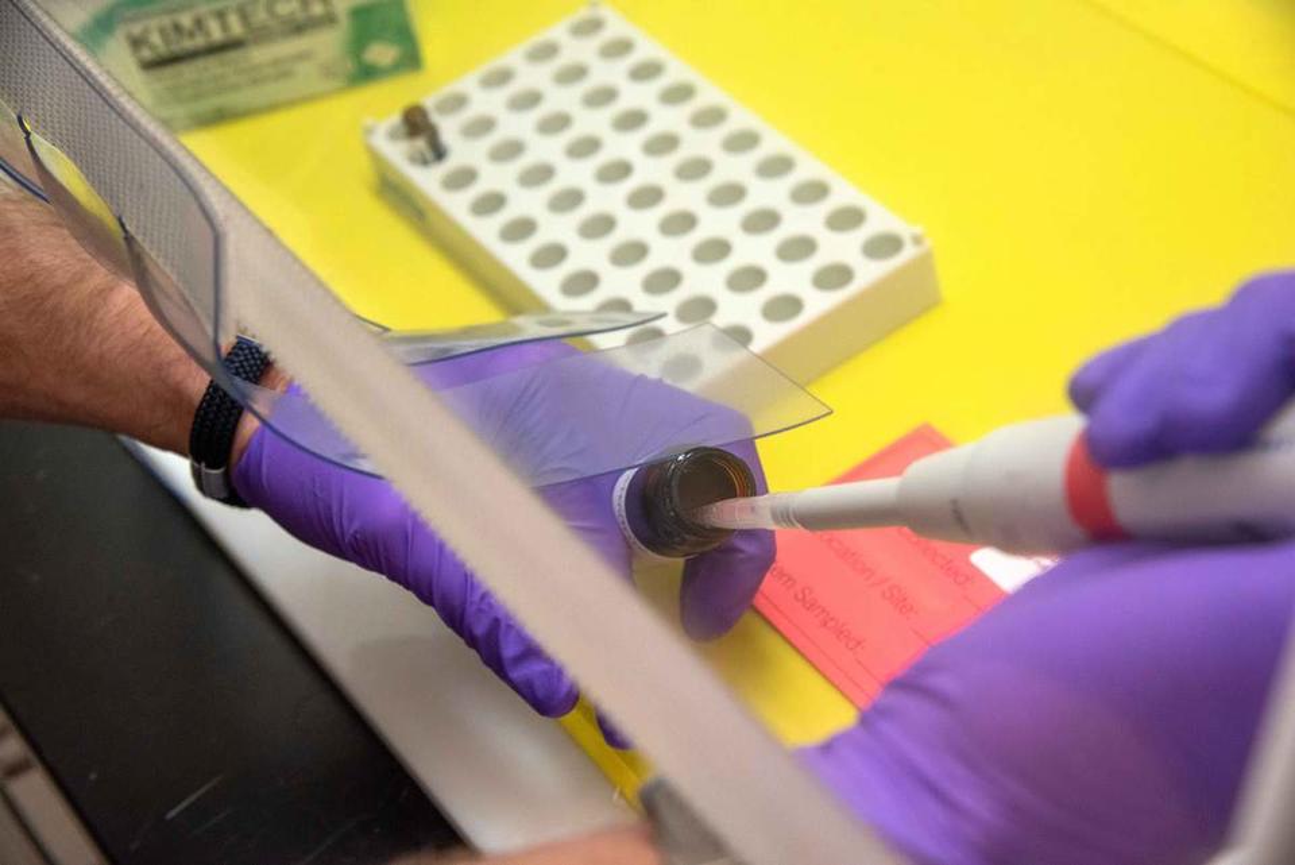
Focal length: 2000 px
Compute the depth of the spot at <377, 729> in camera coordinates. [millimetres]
about 573 millimetres
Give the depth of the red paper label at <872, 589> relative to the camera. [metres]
about 0.550 metres
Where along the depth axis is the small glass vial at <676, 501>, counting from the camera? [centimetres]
about 52.4 centimetres
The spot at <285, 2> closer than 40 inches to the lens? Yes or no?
yes
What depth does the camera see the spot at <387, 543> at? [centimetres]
about 56.9 centimetres
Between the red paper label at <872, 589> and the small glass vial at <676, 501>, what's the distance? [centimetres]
about 6.5 centimetres
